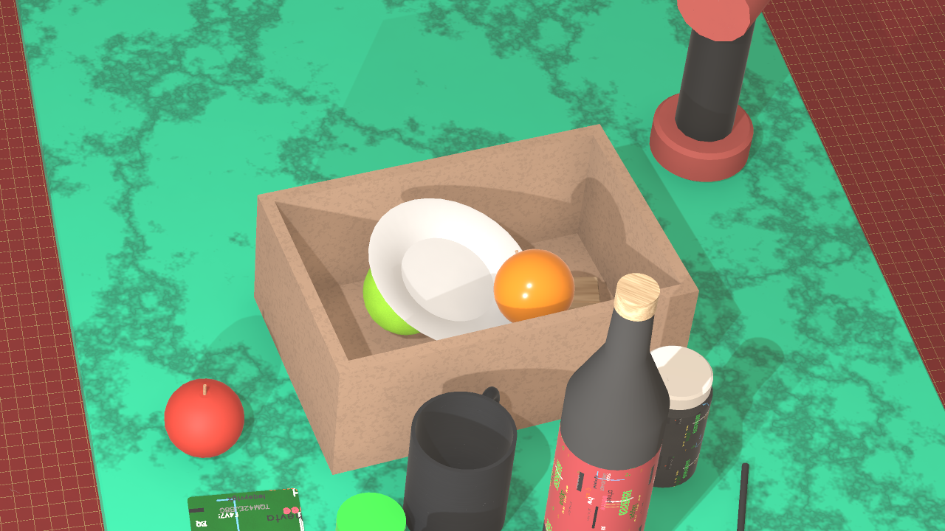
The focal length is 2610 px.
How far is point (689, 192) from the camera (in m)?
2.304
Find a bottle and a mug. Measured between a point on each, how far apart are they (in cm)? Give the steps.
Bottle: at (612, 424), depth ~ 185.0 cm
Mug: at (464, 445), depth ~ 203.1 cm
Difference in the image plane ~ 11.0 cm
Depth difference = 203.1 - 185.0 = 18.1 cm
Total distance = sqrt(difference in the image plane**2 + depth difference**2) = sqrt(11.0**2 + 18.1**2) = 21.2 cm
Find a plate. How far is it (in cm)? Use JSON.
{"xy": [440, 265], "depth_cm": 209.6}
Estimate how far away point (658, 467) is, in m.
2.041
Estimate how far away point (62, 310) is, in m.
3.059
